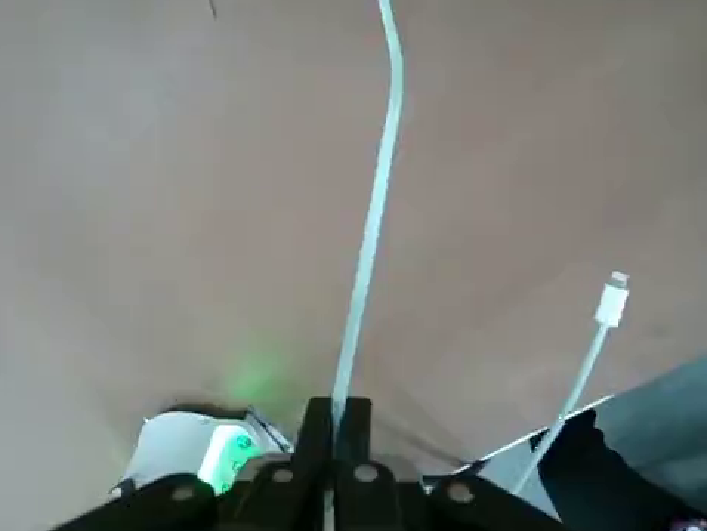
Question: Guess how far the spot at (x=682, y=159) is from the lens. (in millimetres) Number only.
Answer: 444

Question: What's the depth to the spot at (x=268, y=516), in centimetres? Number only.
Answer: 9.8

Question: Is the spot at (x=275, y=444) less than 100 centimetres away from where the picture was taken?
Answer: Yes

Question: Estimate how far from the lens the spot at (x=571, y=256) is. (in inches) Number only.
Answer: 19.7

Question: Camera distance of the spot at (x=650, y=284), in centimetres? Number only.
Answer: 50.1

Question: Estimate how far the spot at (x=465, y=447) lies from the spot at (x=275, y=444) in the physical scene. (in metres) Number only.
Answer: 0.213

